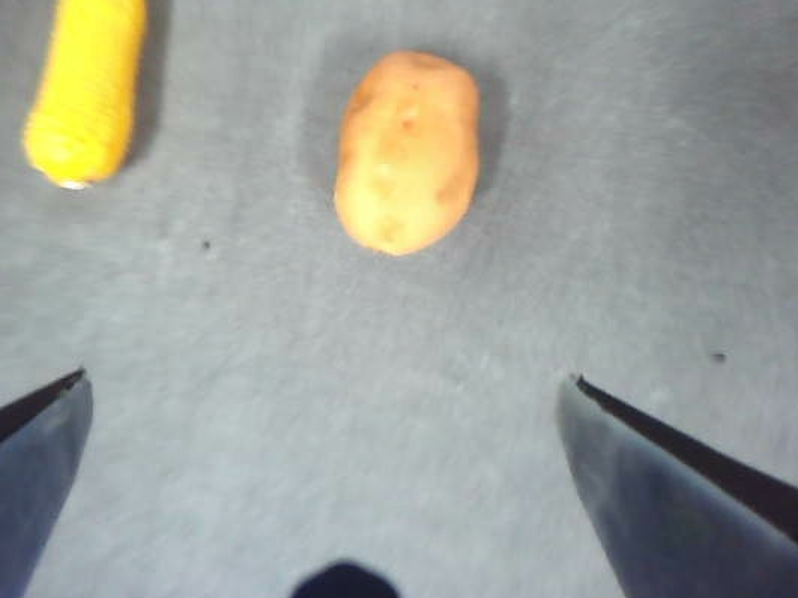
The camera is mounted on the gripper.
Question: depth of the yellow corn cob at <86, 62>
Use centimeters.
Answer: Close to 32.9 cm.

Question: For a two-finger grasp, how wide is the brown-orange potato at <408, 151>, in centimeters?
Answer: That'd be about 6.2 cm.

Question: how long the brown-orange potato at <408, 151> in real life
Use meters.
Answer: It comes to about 0.090 m.

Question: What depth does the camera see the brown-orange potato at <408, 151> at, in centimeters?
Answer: Maybe 28.4 cm.

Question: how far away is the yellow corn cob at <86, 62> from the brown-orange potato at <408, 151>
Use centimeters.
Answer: Just about 16.5 cm.

